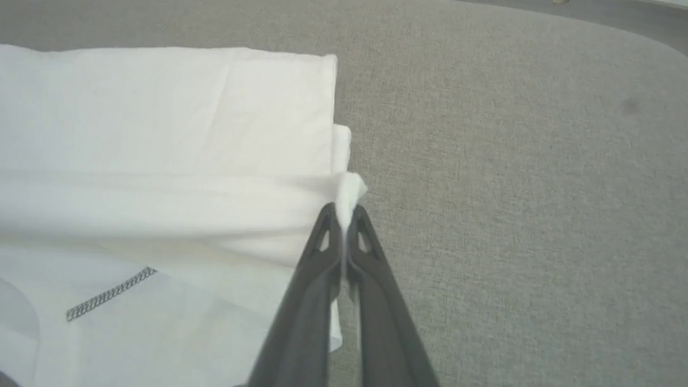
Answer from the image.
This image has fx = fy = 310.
pixel 310,80 camera distance: 21.9cm
the garment near 120,166 observed depth: 19.2cm
Euclidean distance pixel 14,173 to pixel 107,139: 6.1cm
